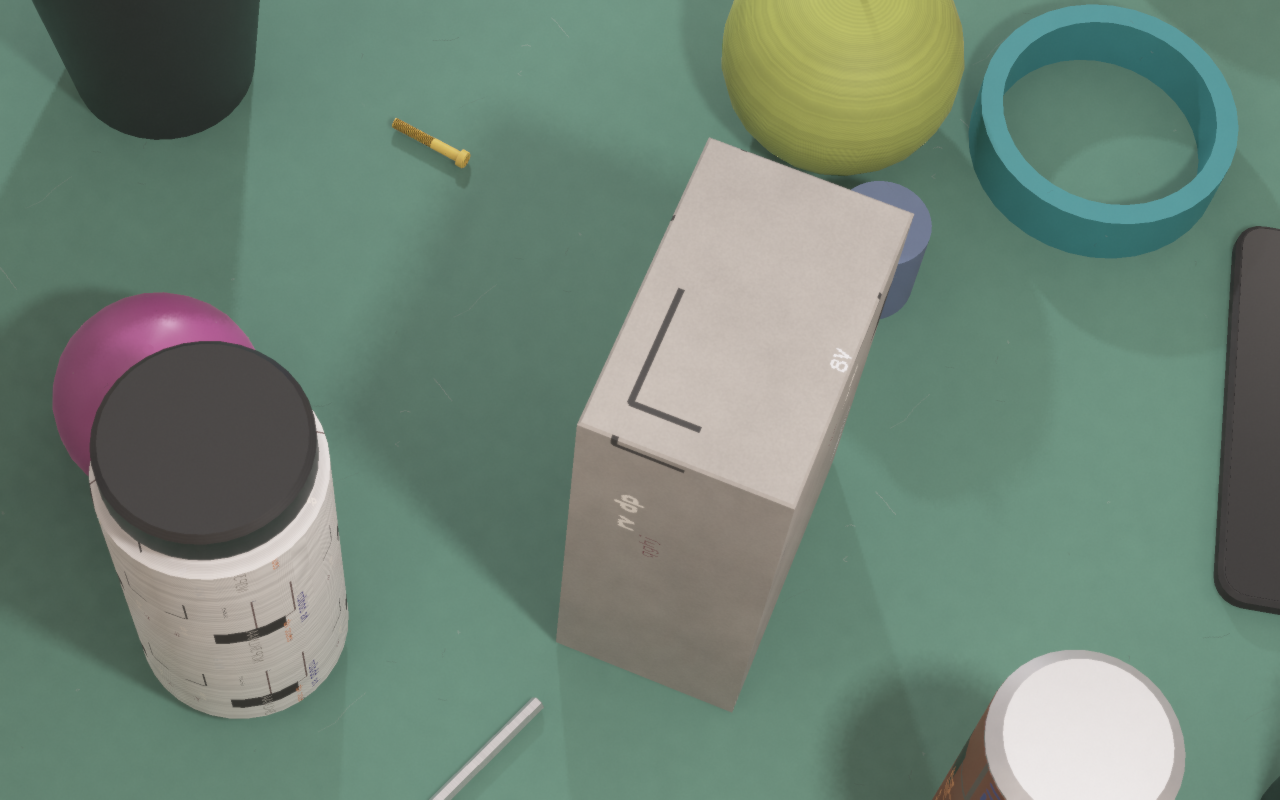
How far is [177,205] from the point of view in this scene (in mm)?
832

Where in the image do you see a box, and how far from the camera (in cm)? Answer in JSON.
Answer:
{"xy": [721, 419], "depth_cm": 62.7}

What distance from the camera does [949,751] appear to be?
2.504ft

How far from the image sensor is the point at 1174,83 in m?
0.872

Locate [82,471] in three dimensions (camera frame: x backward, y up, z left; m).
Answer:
(-0.786, -0.023, 0.182)

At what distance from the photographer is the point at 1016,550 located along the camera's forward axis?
0.795 meters

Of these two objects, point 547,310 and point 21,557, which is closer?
point 21,557

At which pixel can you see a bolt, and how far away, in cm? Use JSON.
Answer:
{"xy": [433, 143], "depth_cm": 84.4}

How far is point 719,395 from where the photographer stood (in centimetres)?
63.0

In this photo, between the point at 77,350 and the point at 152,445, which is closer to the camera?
the point at 152,445

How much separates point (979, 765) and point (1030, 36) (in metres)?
0.321

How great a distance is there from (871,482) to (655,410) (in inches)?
7.54

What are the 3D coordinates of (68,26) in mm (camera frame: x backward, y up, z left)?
(-775, 120, 184)

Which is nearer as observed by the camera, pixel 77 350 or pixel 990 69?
pixel 77 350

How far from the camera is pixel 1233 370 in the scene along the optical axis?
0.821 meters

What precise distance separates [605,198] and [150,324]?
0.593 ft

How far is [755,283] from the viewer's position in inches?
25.43

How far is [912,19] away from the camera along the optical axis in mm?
797

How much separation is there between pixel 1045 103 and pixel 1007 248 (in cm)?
6.4
